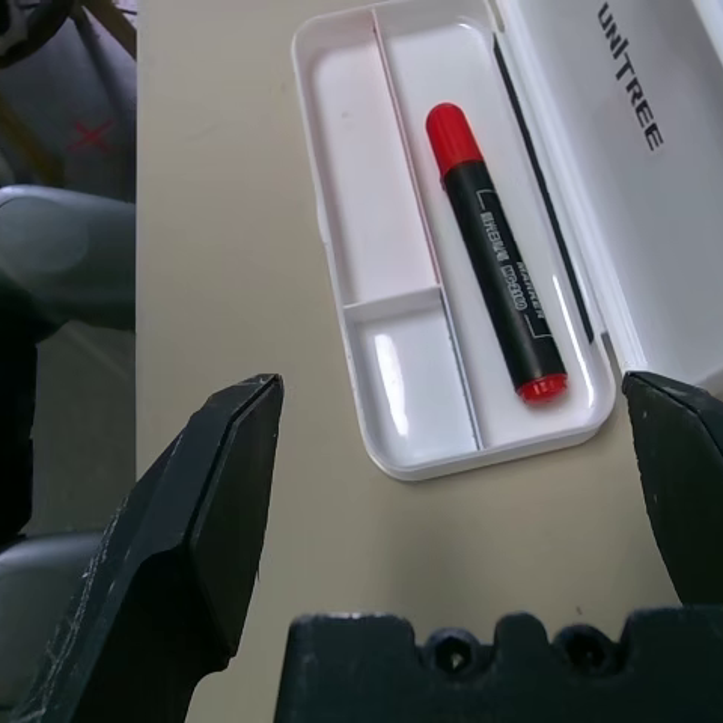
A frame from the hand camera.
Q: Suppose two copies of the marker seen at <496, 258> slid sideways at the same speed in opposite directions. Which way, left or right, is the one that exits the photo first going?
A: right
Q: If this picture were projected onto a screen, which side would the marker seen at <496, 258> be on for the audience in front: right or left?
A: right
